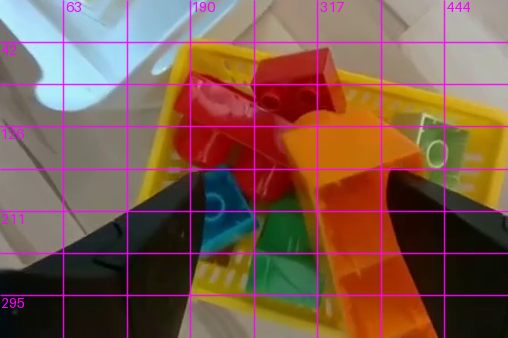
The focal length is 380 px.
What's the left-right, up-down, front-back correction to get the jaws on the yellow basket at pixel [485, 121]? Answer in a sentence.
You'd move 8.4cm right, 0.1cm up and 5.8cm forward.
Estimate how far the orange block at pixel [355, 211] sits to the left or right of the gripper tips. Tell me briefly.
About 1.3cm right.
